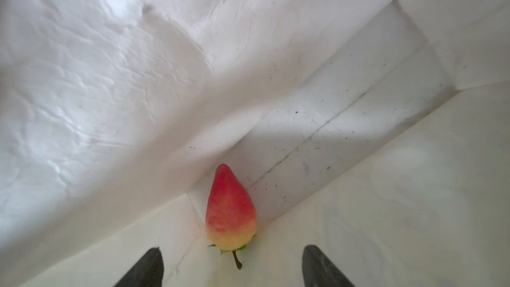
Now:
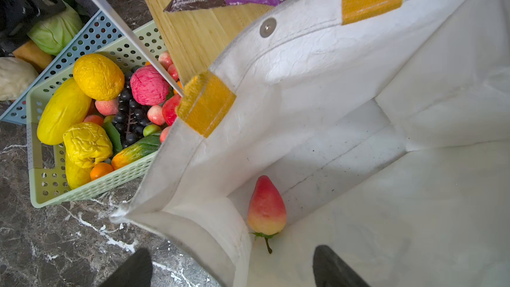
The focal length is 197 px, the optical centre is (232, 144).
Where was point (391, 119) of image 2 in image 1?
[430, 34]
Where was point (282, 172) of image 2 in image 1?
[254, 151]
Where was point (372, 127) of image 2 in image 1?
[393, 55]
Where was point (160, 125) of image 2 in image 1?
hidden
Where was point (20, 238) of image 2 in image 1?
hidden
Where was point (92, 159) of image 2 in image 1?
hidden
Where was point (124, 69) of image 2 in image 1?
hidden
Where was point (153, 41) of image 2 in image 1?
out of view
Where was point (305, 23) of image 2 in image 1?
out of view
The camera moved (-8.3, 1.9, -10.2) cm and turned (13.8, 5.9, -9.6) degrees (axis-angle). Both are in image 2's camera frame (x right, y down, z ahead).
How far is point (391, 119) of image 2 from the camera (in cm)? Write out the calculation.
Match in image 1: (430, 34)
Lens distortion: small, but non-square pixels can throw off triangulation
Depth ≈ 26.6 cm
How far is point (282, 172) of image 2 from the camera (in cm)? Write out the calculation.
Match in image 1: (254, 151)
Lens distortion: small
Corrected for the turn = (254, 151) rotated by (-13.8, -5.9, 9.6) degrees = (228, 202)
Parallax in x = 228 − 282 = -54 px
Pixels from centre = 228 − 232 = -4 px
Depth = (focal length × move right − pixels from centre × move ahead) ÷ parallax = (197 × (-8.3) − (-4) × (-10.2)) ÷ (-54) = (-1635.1 − 40.8) ÷ (-54) = -1675.9 ÷ (-54) = 31.0 cm
